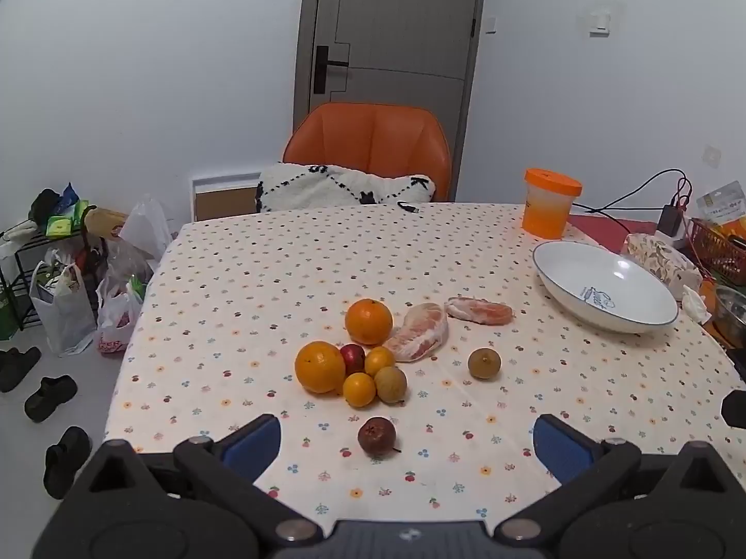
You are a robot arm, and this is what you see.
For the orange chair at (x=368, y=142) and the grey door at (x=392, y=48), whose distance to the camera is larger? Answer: grey door
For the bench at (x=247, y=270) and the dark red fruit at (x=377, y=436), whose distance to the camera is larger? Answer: bench
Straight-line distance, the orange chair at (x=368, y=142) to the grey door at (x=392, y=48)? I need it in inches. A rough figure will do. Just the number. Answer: 34
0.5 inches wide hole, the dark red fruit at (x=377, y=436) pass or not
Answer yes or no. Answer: No
